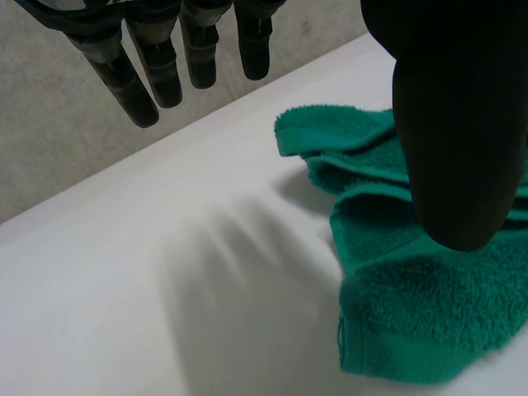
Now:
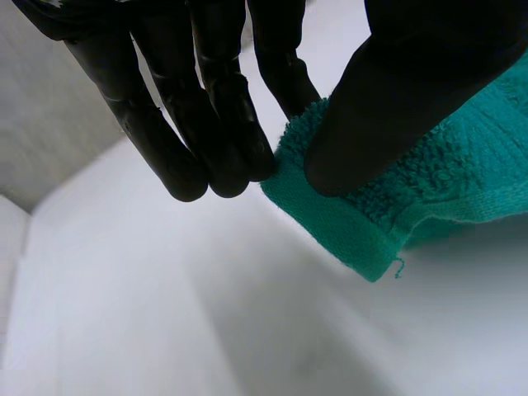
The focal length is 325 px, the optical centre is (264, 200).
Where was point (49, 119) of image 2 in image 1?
[11, 151]
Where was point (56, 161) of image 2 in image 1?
[10, 194]
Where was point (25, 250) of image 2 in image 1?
out of view
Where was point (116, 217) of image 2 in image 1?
[36, 255]
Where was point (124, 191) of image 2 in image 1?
[58, 229]
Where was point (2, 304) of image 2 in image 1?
out of view
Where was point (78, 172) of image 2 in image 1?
[32, 208]
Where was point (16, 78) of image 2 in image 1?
out of view
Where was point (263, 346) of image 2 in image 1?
out of view
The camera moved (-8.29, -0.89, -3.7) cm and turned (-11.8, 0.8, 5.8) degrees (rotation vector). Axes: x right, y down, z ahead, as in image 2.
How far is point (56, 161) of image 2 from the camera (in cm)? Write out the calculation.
Match in image 1: (10, 194)
Lens distortion: small
Without the rotation = (10, 194) rotated by (11.8, -0.8, -5.8) degrees = (-5, 153)
Shift in x = -5 - 56 = -61 px
Pixels from centre = -5 - 264 = -269 px
Depth = (focal length * move right - pixels from centre * move ahead) / shift = (325 * (-8.29) - (-269) * (-3.7)) / (-61) = (-2694.25 - 995.3) / (-61) = -3689.55 / (-61) = 60.5 cm
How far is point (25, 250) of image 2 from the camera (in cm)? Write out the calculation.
Match in image 1: out of view, so can't triangulate
Depth by eye ~ 49.5 cm
